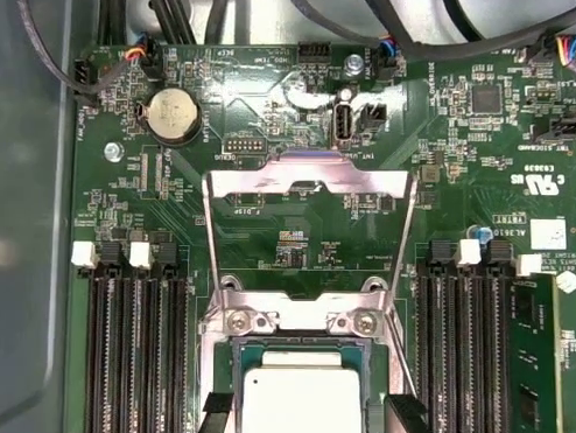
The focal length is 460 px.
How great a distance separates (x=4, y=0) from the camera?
138mm

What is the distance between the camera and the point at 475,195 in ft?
0.59

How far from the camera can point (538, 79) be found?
18.3cm

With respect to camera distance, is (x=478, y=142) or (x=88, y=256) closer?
(x=88, y=256)

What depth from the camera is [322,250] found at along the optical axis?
0.582ft

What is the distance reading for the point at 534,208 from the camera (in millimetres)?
179

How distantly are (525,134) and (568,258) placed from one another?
5.0cm

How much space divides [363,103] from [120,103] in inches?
3.80

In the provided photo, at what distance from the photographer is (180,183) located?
179 mm

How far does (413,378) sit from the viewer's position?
172mm

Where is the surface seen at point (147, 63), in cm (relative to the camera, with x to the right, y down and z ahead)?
(-5.3, -5.8, 17.2)

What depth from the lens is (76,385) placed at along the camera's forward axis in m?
0.17

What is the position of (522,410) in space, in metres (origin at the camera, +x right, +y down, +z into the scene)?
(0.081, 0.067, 0.160)

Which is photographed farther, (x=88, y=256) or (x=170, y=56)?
(x=170, y=56)

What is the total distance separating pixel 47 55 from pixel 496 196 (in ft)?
0.56

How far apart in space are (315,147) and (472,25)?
82mm

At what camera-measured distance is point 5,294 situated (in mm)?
141

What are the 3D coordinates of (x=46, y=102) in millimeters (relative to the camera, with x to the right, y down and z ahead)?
(-88, -42, 164)

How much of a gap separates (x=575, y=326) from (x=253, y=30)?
0.576 ft
